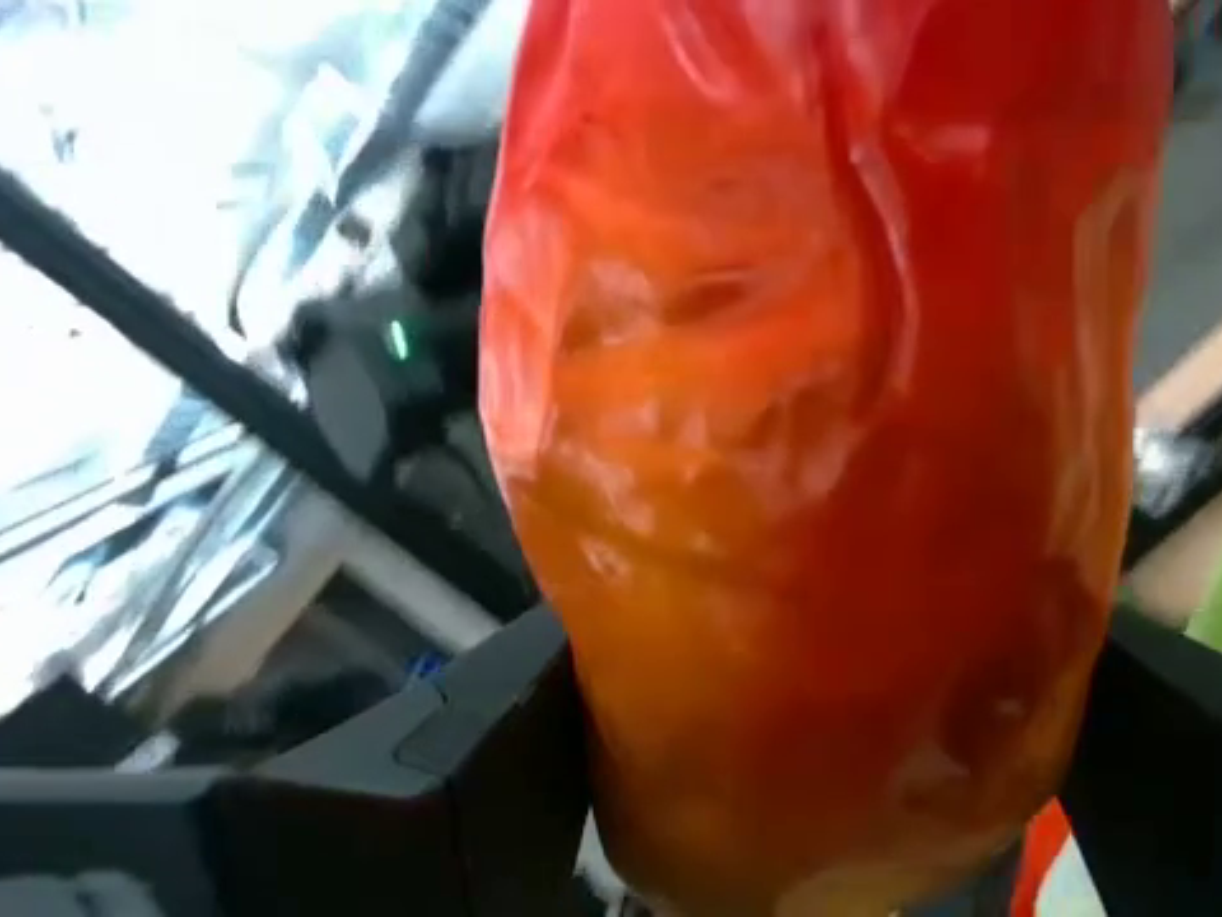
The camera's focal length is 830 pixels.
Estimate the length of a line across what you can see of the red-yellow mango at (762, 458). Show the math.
Real size ≈ 6.0 cm
Edge pixels: (490, 458), (1131, 458)
Size in the image = 1131 − 490 = 641 px
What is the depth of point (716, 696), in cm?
7.3
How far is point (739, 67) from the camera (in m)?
0.063
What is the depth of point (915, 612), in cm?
6.9
